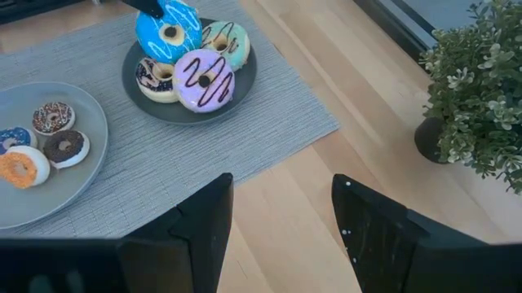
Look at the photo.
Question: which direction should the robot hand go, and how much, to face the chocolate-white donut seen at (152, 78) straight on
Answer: left: 15.9 centimeters, then up: 1.3 centimeters

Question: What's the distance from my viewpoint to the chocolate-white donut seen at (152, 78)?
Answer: 36.0 centimeters

